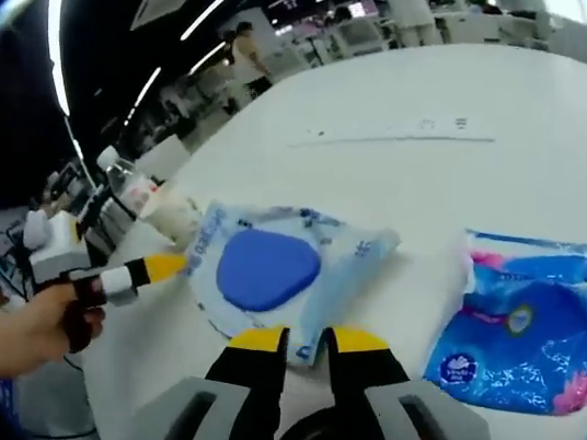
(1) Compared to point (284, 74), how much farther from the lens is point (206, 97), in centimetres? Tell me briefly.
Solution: Around 189.8 centimetres deeper.
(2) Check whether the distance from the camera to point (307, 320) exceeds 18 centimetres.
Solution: no
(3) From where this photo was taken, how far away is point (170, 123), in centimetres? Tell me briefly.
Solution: 409.3 centimetres, roughly.
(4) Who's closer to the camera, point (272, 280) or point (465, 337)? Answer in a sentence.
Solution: Pretty sure it's point (465, 337).
